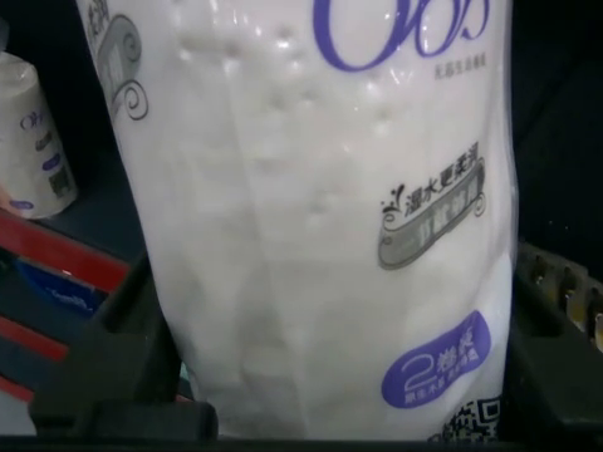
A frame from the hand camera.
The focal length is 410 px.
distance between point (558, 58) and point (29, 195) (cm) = 58.1
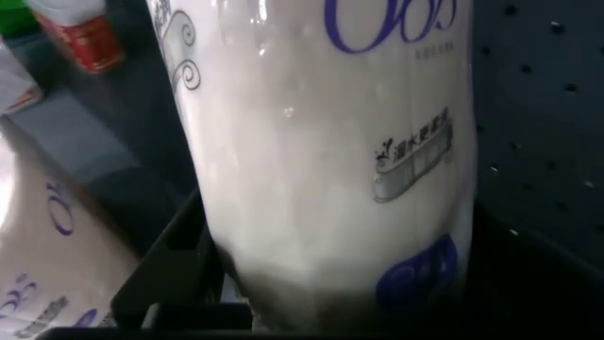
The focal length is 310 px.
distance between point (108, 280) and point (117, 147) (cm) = 20.5
